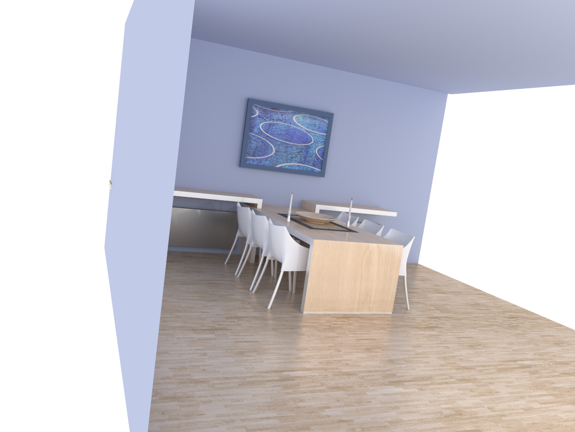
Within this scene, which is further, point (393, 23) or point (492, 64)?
point (492, 64)

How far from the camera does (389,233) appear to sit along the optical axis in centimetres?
563

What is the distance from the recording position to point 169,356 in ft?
11.2

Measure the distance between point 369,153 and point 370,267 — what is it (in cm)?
286

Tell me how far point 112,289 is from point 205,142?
2.67 metres

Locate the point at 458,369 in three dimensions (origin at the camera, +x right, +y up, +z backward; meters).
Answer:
(1.34, -1.20, -3.89)

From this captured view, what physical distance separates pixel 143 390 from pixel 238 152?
473 cm

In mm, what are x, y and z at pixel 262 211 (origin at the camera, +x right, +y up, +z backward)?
(-306, 52, -6090)

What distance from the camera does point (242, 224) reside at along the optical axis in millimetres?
5851

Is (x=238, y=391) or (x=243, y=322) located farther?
(x=243, y=322)

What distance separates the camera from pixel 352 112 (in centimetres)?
714

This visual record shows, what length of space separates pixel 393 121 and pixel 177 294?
432 centimetres

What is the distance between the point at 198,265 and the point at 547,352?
12.4ft

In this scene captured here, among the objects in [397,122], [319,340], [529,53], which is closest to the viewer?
[319,340]

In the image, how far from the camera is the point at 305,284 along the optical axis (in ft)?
15.5

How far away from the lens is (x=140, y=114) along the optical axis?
10.8 ft

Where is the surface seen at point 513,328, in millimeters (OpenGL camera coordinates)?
(2358, -1169, -5195)

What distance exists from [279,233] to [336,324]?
0.99 meters

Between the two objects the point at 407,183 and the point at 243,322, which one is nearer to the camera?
the point at 243,322

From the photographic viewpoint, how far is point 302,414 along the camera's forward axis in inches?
114

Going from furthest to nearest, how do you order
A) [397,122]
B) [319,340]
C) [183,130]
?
[397,122]
[183,130]
[319,340]

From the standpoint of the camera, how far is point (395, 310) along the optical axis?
5245 mm

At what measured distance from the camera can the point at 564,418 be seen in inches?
130
